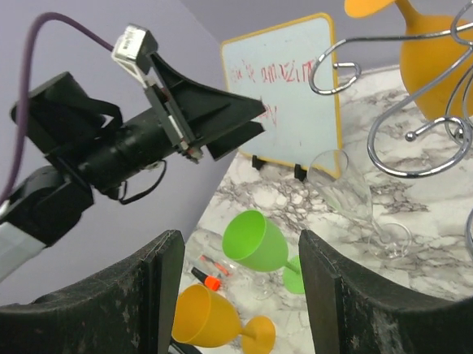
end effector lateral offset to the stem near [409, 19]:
right by 14 cm
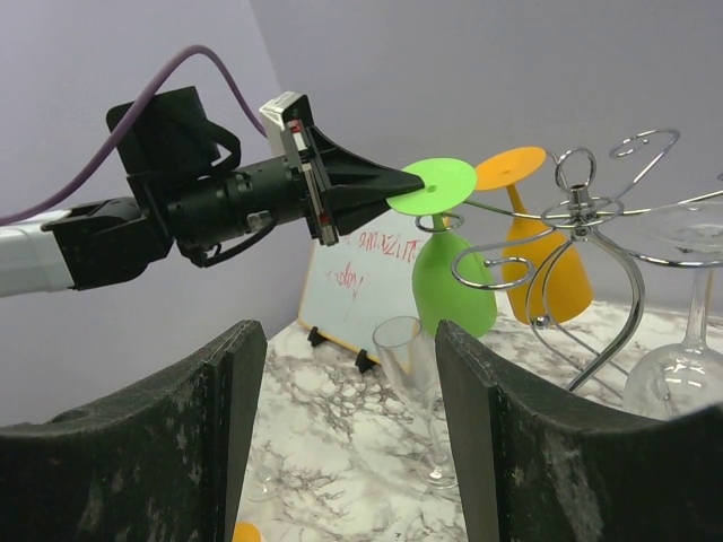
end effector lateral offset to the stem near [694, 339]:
right by 20 cm
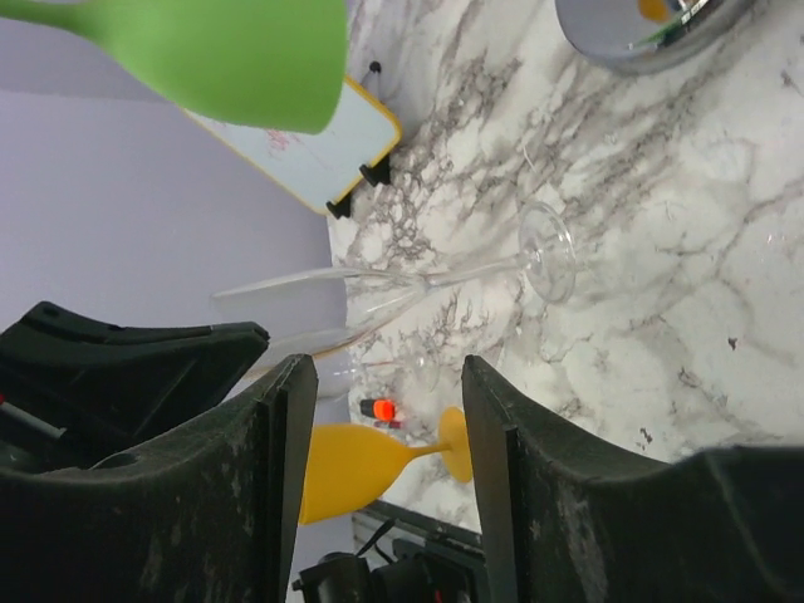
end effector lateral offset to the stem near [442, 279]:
right by 5 cm
